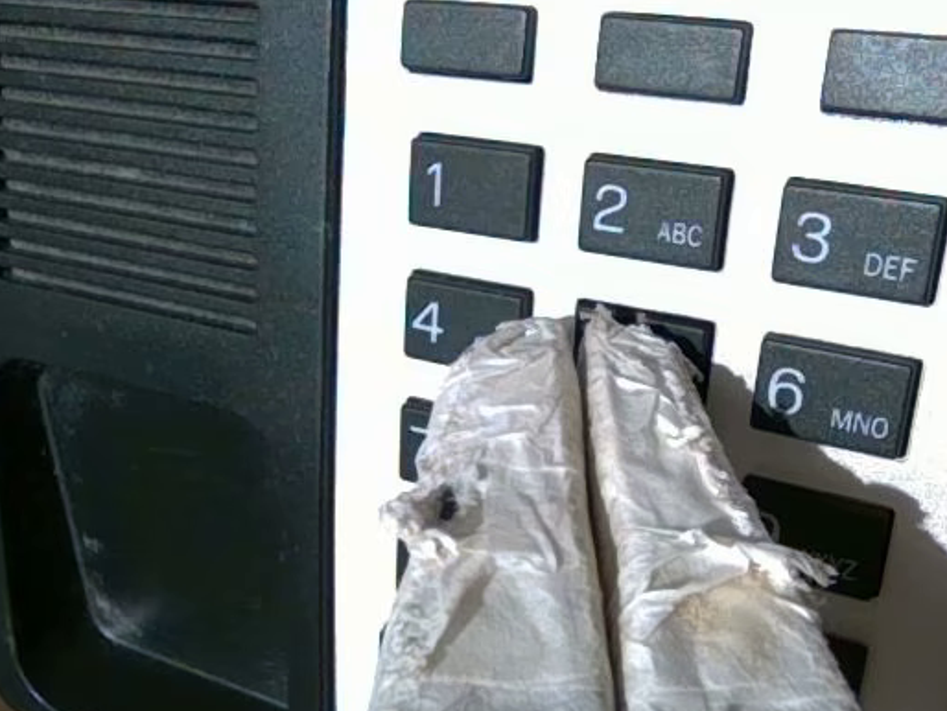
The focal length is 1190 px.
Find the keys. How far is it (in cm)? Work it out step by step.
Location: (678, 214)
Edges: (582, 204), (725, 221)
Apparent size = sqrt((725 - 582)**2 + (221 - 204)**2) = 144 px
Actual size ~ 1.5 cm
Depth = focal length * actual size / apparent size = 1190 * 1.5 / 144 = 12.4 cm
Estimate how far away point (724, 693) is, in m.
0.087
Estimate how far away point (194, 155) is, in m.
0.145
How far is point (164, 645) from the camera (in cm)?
18.2
